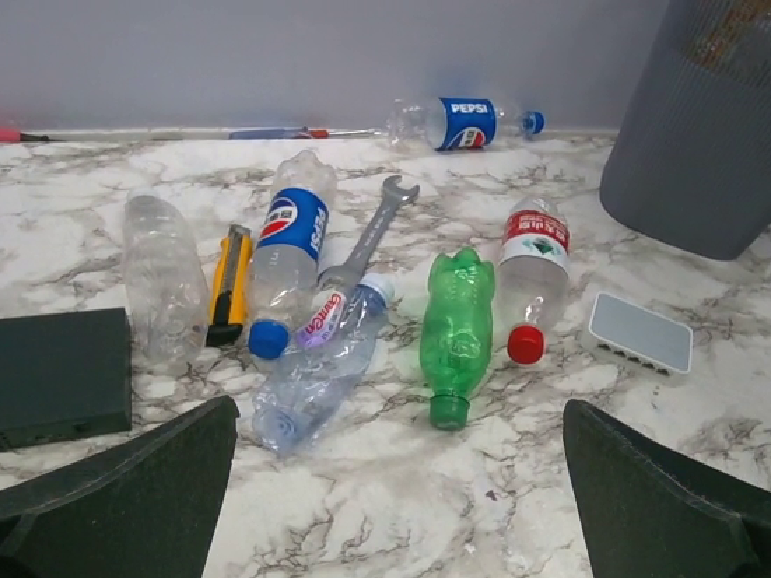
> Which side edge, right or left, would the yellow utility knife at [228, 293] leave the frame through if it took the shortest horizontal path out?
Left.
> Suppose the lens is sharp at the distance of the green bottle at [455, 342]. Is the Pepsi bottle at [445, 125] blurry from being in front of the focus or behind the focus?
Behind the focus.
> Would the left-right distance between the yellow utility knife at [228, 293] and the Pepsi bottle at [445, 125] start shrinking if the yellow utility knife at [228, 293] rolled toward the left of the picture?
No.
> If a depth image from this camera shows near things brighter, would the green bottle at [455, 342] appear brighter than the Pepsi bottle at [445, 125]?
Yes.
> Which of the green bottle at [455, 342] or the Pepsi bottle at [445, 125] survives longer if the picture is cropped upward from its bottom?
The Pepsi bottle.
